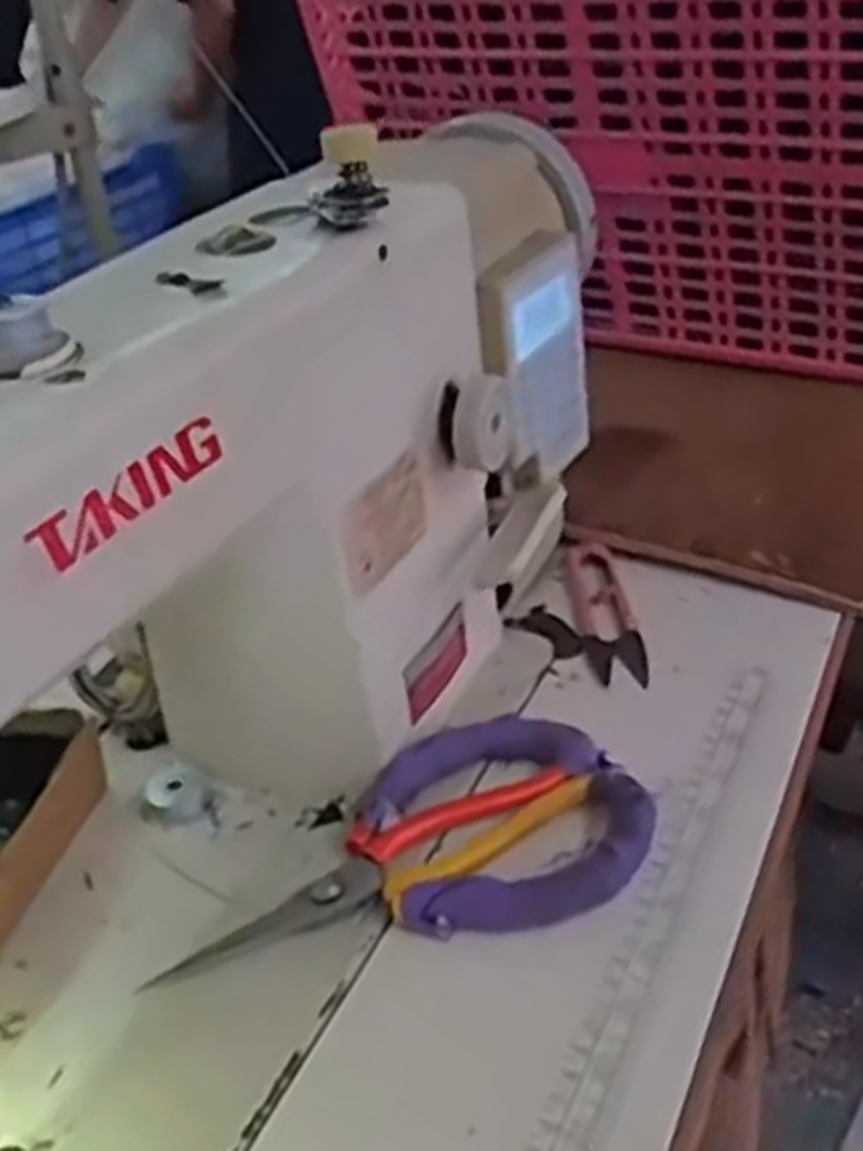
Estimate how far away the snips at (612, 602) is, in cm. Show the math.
Endpoints: (590, 541), (643, 689)
Actual size ≈ 7.7 cm
Size in the image = √((643 − 590)² + (689 − 541)²) = 157 px
Focal length ≈ 1260 px
Depth = focal length × actual size / size in the image = 1260 × 7.7 / 157 = 61.8 cm
